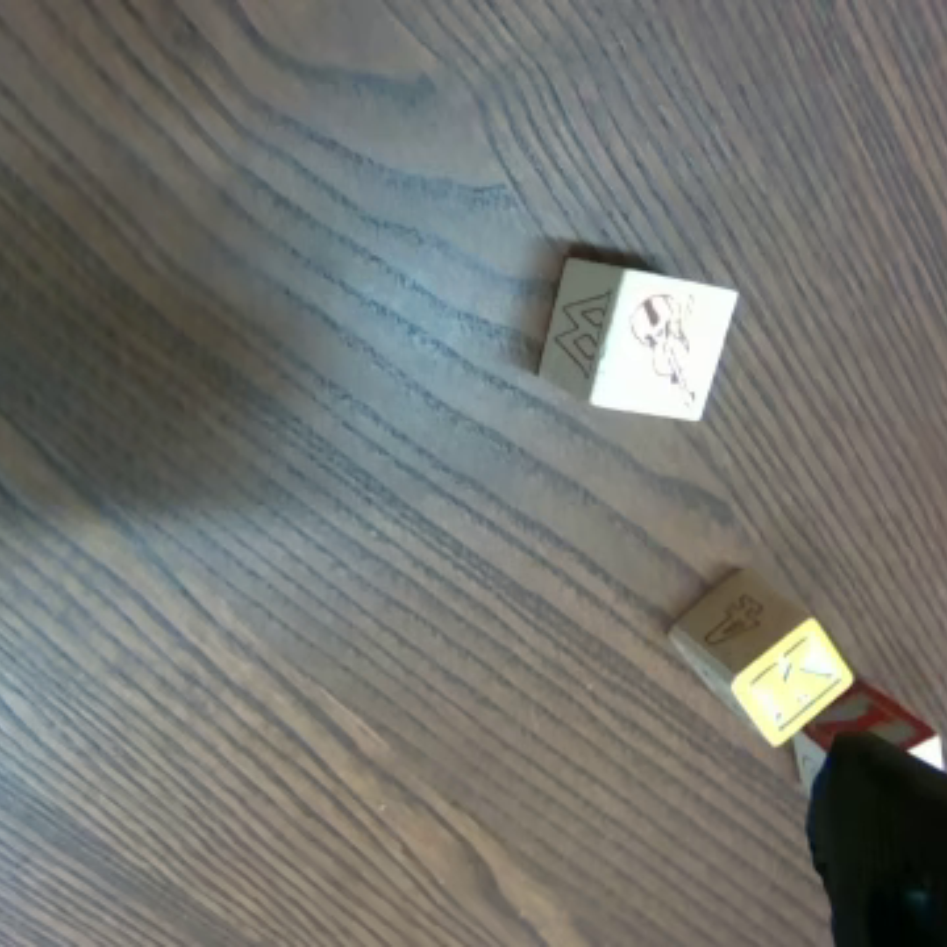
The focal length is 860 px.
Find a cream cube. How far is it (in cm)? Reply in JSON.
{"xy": [635, 340], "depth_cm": 19.0}
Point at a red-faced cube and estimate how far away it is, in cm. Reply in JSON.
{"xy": [864, 711], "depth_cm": 27.1}
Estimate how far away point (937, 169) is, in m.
0.23
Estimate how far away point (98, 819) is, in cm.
23.1
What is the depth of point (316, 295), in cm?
20.0
